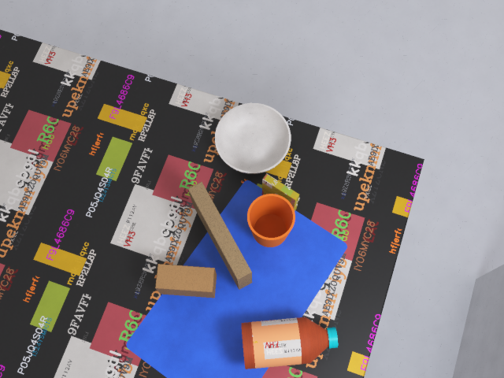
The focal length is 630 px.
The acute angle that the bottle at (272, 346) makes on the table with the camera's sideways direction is 5 deg.
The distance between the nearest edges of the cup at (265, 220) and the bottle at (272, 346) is 116 millimeters.
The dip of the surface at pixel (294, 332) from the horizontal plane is 17 deg.
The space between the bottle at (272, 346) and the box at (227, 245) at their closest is 55 millimeters.
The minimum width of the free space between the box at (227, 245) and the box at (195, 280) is 20 millimeters.
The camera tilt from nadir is 18 deg.
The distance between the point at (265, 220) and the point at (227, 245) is 124 millimeters.
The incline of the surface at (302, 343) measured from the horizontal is 12 deg.
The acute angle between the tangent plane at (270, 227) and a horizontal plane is 0 deg.
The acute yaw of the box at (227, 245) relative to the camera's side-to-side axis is 61 deg.
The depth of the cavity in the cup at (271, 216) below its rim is 77 millimeters.
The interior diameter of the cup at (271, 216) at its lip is 66 millimeters.
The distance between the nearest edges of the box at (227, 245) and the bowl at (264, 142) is 61 millimeters.
